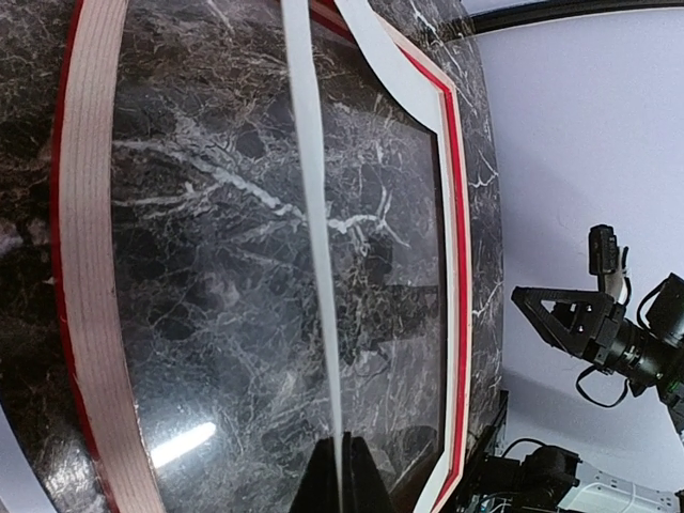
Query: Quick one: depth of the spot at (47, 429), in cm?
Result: 8.5
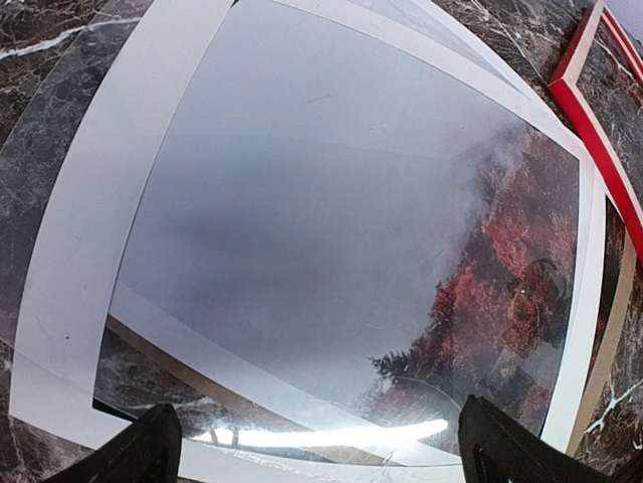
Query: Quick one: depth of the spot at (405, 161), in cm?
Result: 19.1
